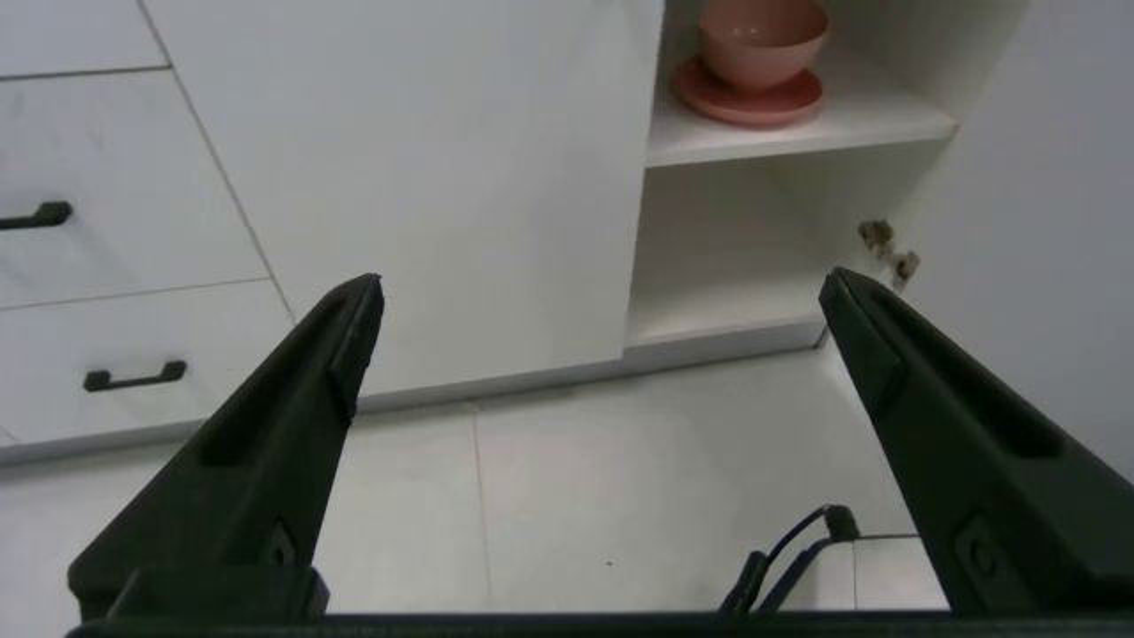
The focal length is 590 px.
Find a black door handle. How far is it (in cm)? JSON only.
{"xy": [96, 381], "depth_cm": 65.8}
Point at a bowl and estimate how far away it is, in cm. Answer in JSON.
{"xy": [773, 61], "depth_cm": 64.0}
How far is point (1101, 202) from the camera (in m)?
0.55
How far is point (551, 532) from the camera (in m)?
0.76
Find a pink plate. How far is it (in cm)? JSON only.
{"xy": [782, 105], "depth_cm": 66.0}
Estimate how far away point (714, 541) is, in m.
0.75
